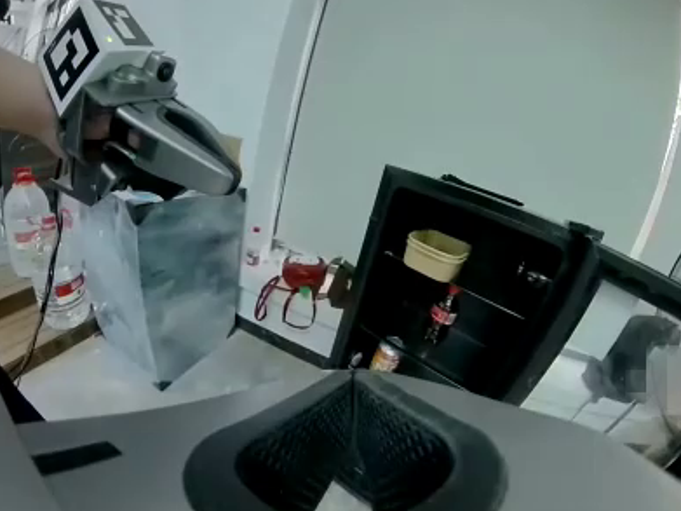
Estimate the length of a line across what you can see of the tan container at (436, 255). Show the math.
Actual size ≈ 11.8 cm
Opposite edges: (406, 243), (463, 266)
Size in the image = sqrt((463 - 406)^2 + (266 - 243)^2) = 61 px
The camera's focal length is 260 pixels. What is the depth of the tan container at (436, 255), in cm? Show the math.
Depth = focal length * actual size / size in the image = 260 * 11.8 / 61 = 50.3 cm
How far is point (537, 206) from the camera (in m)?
1.077
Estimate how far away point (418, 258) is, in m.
0.510
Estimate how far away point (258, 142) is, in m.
1.096
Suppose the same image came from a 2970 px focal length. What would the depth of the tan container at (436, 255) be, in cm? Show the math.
Depth = focal length * actual size / size in the image = 2970 * 11.8 / 61 = 574.5 cm
